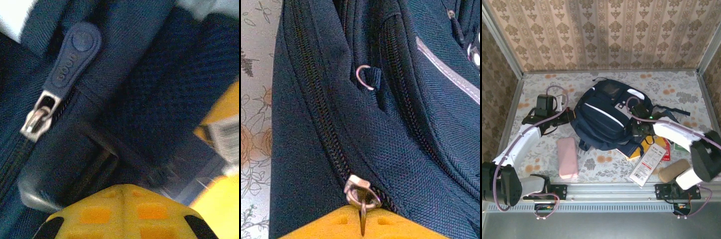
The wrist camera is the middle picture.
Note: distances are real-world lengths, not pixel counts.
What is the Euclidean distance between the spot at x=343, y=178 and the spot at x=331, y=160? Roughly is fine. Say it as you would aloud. one centimetre
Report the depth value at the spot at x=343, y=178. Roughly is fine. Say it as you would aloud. ten centimetres
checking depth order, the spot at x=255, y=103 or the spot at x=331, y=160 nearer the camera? the spot at x=331, y=160
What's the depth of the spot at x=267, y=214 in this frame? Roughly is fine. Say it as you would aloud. twenty-two centimetres
